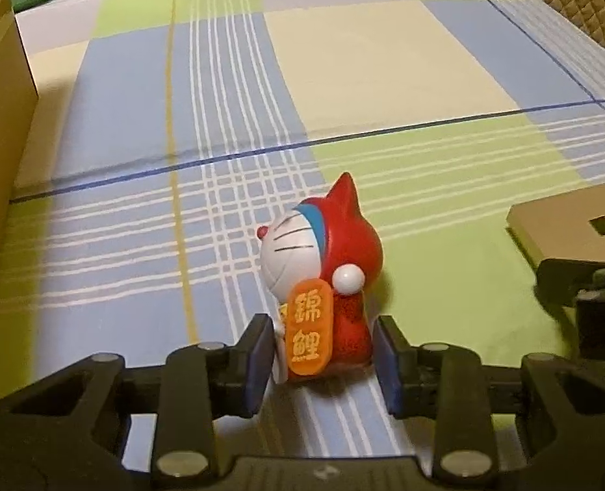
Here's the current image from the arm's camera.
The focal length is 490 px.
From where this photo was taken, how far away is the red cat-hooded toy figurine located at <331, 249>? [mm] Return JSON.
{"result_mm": 154}

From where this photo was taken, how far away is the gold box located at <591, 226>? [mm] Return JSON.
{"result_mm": 204}

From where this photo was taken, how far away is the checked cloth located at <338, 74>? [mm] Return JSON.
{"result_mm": 311}

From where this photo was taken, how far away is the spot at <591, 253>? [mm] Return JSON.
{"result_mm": 195}

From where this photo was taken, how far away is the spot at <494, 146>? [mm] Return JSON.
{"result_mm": 268}

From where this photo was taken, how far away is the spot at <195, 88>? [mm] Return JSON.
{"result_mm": 300}

